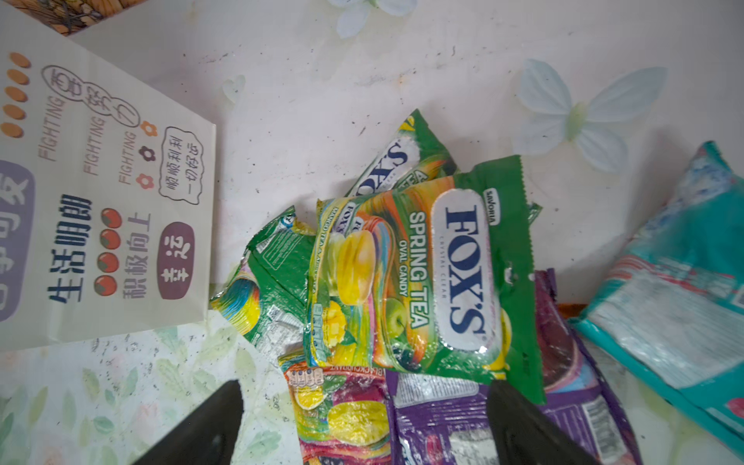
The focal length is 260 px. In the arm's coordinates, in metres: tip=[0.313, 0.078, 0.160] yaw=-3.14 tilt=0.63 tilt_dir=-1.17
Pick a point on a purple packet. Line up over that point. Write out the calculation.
Purple packet: pixel (440, 405)
Going straight down, the gripper lands at: (399, 340)
Error right in the image ~ 0.025 m
Error up in the image ~ -0.044 m
Image right, in the arm's axes = (cos(yaw), sin(yaw)) = (cos(-3.14), sin(-3.14)) = (-1.000, -0.002)
Image up, in the arm's axes = (-sin(yaw), cos(yaw)) = (0.002, -1.000)
Move = error right * image right + error up * image up = 0.025 * (-1.000, -0.002) + (-0.044) * (0.002, -1.000) = (-0.025, 0.044) m
Goal = tip + move = (0.313, 0.078) + (-0.025, 0.044) = (0.288, 0.122) m
Distance to move = sqrt((-0.025)**2 + 0.044**2) = 0.051 m
Lined up before moving (within 0.02 m)? 0.051 >= 0.02, so no
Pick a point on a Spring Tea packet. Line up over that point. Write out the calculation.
Spring Tea packet: pixel (342, 404)
Going straight down, the gripper lands at: (399, 340)
Error right in the image ~ -0.049 m
Error up in the image ~ -0.056 m
Image right, in the arm's axes = (cos(yaw), sin(yaw)) = (cos(-3.14), sin(-3.14)) = (-1.000, -0.002)
Image up, in the arm's axes = (-sin(yaw), cos(yaw)) = (0.002, -1.000)
Move = error right * image right + error up * image up = -0.049 * (-1.000, -0.002) + (-0.056) * (0.002, -1.000) = (0.049, 0.056) m
Goal = tip + move = (0.313, 0.078) + (0.049, 0.056) = (0.362, 0.134) m
Distance to move = sqrt(0.049**2 + 0.056**2) = 0.074 m
Lined up before moving (within 0.02 m)? 0.074 >= 0.02, so no
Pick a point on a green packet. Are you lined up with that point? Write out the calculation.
Green packet: pixel (422, 288)
Going straight down, the gripper lands at: (399, 340)
Error right in the image ~ 0.016 m
Error up in the image ~ 0.031 m
Image right, in the arm's axes = (cos(yaw), sin(yaw)) = (cos(-3.14), sin(-3.14)) = (-1.000, -0.002)
Image up, in the arm's axes = (-sin(yaw), cos(yaw)) = (0.002, -1.000)
Move = error right * image right + error up * image up = 0.016 * (-1.000, -0.002) + 0.031 * (0.002, -1.000) = (-0.016, -0.031) m
Goal = tip + move = (0.313, 0.078) + (-0.016, -0.031) = (0.297, 0.047) m
Distance to move = sqrt((-0.016)**2 + (-0.031)**2) = 0.035 m
Lined up (within 0.02 m)? 0.035 >= 0.02, so no
